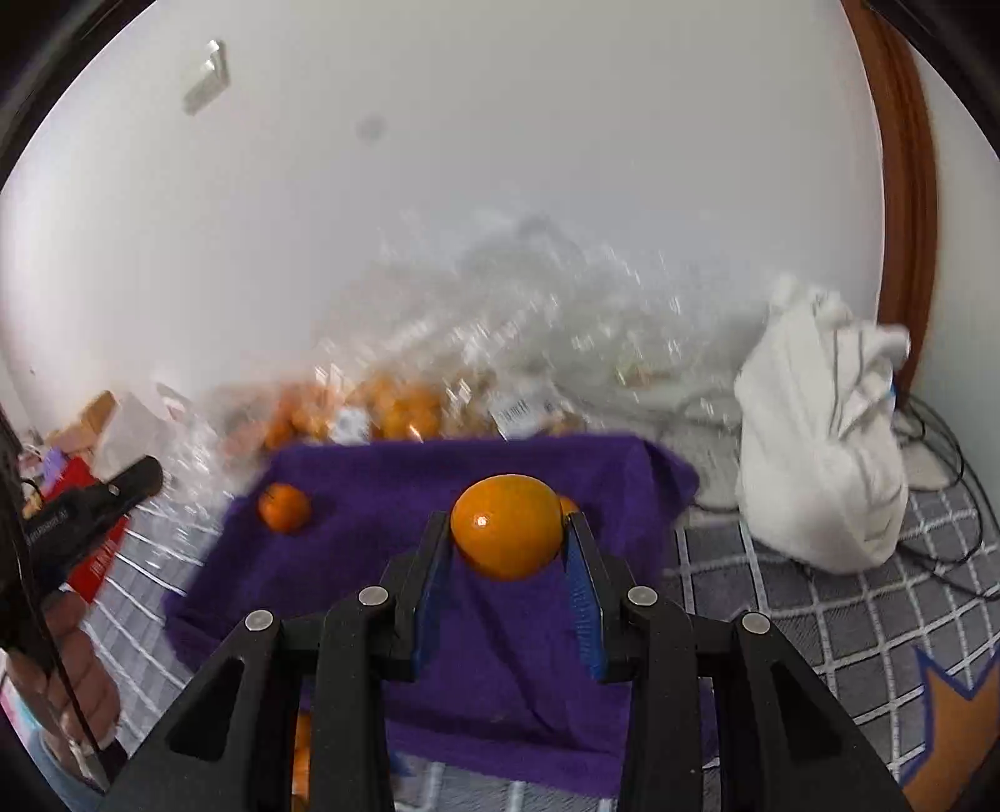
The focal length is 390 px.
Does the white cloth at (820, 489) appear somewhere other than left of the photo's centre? yes
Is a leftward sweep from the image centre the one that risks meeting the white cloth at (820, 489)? no
